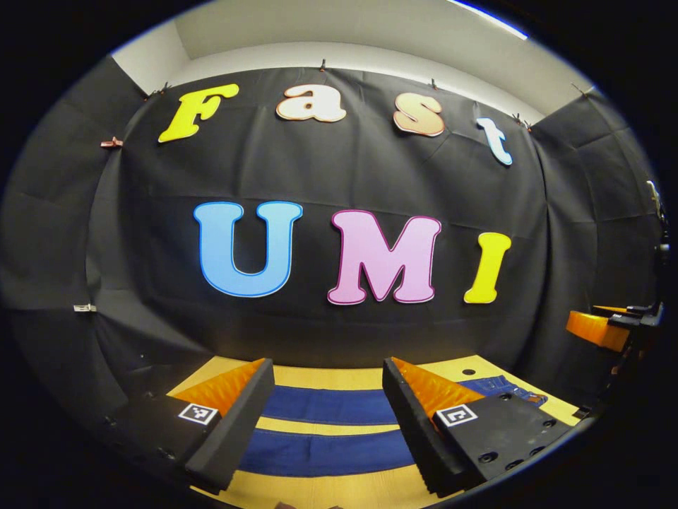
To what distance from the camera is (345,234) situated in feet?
2.203

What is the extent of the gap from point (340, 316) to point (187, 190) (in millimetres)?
682

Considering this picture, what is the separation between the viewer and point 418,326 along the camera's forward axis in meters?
0.742

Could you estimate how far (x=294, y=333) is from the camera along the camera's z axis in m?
0.695

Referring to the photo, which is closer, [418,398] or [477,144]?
[418,398]

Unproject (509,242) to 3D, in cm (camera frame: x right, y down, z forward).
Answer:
(72.0, -6.3, 75.4)

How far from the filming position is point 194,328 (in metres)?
0.658

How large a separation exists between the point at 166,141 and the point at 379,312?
3.427ft

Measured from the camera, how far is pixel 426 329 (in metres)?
0.750

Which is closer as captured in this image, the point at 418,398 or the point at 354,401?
the point at 418,398

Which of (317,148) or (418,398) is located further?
(317,148)

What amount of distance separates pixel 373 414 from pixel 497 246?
811mm

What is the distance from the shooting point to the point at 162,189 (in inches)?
22.33

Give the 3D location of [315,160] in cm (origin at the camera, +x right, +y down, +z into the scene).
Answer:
(-7.1, -33.1, 63.9)

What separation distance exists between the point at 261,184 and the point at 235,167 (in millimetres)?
112

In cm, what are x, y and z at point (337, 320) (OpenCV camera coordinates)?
(-0.2, 24.0, 69.4)

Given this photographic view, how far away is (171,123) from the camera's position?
0.540 meters

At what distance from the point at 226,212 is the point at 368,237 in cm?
44.3

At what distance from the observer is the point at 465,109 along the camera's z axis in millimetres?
689

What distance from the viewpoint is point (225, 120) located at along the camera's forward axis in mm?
579

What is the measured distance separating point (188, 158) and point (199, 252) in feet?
1.214
